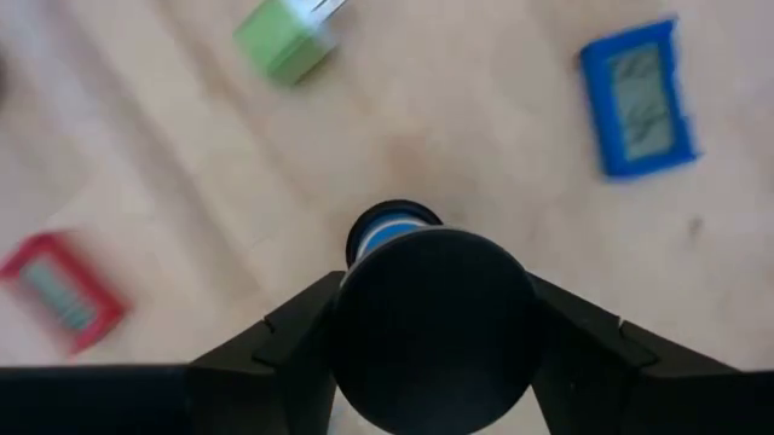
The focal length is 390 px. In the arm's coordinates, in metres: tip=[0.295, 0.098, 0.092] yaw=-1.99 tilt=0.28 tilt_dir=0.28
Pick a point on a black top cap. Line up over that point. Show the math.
Black top cap: at (433, 349)
Going straight down, the gripper lands at: (426, 285)
Offset right in the picture: about 0.004 m
Offset up in the picture: about -0.006 m
Picture right, in the arm's axes = (cos(yaw), sin(yaw)) = (cos(-1.99), sin(-1.99)) = (-0.407, -0.913)
Picture up, in the arm's axes = (-sin(yaw), cos(yaw)) = (0.913, -0.407)
Move = offset right * picture right + offset up * picture up = 0.004 * (-0.407, -0.913) + (-0.006) * (0.913, -0.407) = (-0.007, -0.001) m
New position = tip + move = (0.295, 0.098) + (-0.007, -0.001) = (0.288, 0.097) m
Distance to move = sqrt((-0.007)^2 + (-0.001)^2) = 0.007 m
Lined up before the move (within 0.02 m)? 0.007 < 0.02, so yes
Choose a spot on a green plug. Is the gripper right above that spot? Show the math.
Green plug: at (283, 38)
Going straight down, the gripper lands at: (426, 285)
Offset right in the picture: about -0.068 m
Offset up in the picture: about 0.086 m
Picture right, in the arm's axes = (cos(yaw), sin(yaw)) = (cos(-1.99), sin(-1.99)) = (-0.407, -0.913)
Picture up, in the arm's axes = (-sin(yaw), cos(yaw)) = (0.913, -0.407)
Move = offset right * picture right + offset up * picture up = -0.068 * (-0.407, -0.913) + 0.086 * (0.913, -0.407) = (0.106, 0.027) m
New position = tip + move = (0.295, 0.098) + (0.106, 0.027) = (0.401, 0.125) m
Distance to move = sqrt(0.106^2 + 0.027^2) = 0.109 m
Lined up (within 0.02 m)? 0.109 >= 0.02, so no
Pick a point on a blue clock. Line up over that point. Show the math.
Blue clock: at (643, 133)
Going straight down, the gripper lands at: (426, 285)
Offset right in the picture: about 0.088 m
Offset up in the picture: about 0.047 m
Picture right, in the arm's axes = (cos(yaw), sin(yaw)) = (cos(-1.99), sin(-1.99)) = (-0.407, -0.913)
Picture up, in the arm's axes = (-sin(yaw), cos(yaw)) = (0.913, -0.407)
Move = offset right * picture right + offset up * picture up = 0.088 * (-0.407, -0.913) + 0.047 * (0.913, -0.407) = (0.007, -0.099) m
New position = tip + move = (0.295, 0.098) + (0.007, -0.099) = (0.302, -0.001) m
Distance to move = sqrt(0.007^2 + (-0.099)^2) = 0.099 m
Lined up before the move (within 0.02 m)? 0.099 >= 0.02, so no
